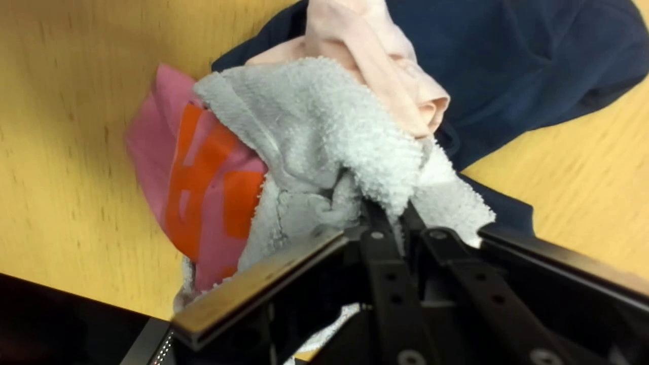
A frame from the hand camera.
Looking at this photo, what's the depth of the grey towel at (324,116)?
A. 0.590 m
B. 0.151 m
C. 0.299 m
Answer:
B. 0.151 m
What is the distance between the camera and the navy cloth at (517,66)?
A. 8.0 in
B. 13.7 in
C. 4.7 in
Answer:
A. 8.0 in
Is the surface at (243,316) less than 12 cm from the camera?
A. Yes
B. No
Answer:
A. Yes
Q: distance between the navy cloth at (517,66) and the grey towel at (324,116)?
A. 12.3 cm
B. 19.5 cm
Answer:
A. 12.3 cm
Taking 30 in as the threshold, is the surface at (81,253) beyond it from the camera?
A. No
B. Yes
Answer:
A. No
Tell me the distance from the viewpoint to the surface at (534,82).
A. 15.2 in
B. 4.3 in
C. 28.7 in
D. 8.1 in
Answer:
D. 8.1 in
